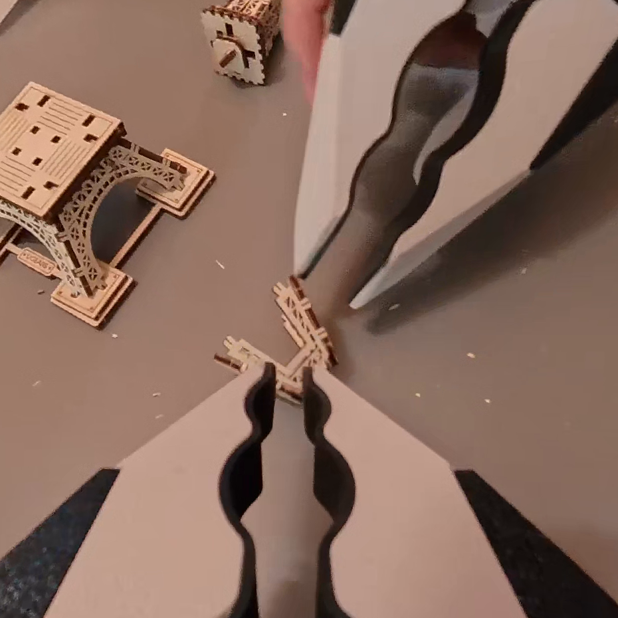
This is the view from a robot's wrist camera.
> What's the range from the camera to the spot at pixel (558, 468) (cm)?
Roughly 17.5 centimetres.
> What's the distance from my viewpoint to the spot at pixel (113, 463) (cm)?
Roughly 18.6 centimetres.
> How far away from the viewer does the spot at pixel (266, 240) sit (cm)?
Roughly 22.9 centimetres.
